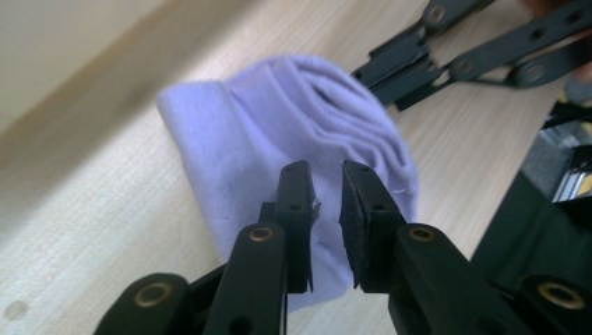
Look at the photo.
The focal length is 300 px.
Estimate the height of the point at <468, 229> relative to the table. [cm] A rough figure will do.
0
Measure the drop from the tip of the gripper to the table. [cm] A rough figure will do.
3
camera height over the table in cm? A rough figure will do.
13
